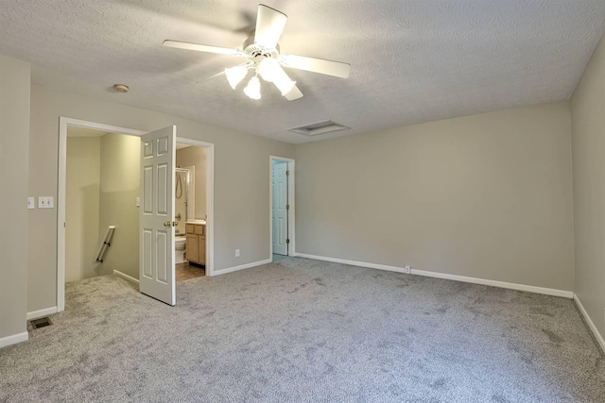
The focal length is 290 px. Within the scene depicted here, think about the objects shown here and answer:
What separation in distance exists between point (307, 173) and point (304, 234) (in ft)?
3.94

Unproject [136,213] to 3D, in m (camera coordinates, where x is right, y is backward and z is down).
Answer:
(-2.44, -4.22, 0.18)

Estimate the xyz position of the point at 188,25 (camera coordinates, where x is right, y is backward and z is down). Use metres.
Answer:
(-0.74, -1.88, -1.16)

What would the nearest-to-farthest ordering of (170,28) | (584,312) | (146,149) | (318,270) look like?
(170,28), (584,312), (146,149), (318,270)

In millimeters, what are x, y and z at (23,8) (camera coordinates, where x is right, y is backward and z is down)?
(-1664, -1709, -1149)

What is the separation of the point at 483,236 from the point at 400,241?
111 cm

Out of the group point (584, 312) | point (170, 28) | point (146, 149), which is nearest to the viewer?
point (170, 28)

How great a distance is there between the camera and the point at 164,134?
3154 millimetres

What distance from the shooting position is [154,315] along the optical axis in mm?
2795

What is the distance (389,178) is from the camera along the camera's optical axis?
456 centimetres

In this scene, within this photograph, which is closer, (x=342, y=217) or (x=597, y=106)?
(x=597, y=106)

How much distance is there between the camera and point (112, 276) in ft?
14.3

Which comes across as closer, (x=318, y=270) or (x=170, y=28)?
(x=170, y=28)

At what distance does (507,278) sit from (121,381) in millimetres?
4112

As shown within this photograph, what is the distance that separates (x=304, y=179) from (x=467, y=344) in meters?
3.91

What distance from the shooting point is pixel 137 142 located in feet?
13.8

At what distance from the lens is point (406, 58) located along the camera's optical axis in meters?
2.31

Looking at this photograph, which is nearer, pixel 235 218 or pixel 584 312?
pixel 584 312

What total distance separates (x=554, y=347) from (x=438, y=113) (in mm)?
2761

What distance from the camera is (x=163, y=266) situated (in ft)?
10.4

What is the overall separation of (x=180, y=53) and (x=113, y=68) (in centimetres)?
72

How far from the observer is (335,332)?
2432 mm

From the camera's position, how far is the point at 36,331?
2449 mm
